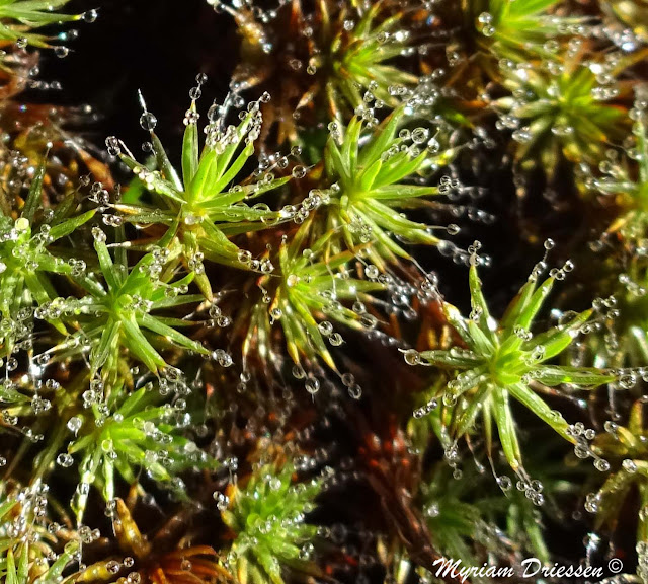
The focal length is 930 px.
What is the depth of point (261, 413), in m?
0.056
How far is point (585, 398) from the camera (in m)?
0.058
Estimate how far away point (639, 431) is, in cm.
5.7
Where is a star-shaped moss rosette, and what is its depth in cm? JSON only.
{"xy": [506, 367], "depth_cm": 5.4}
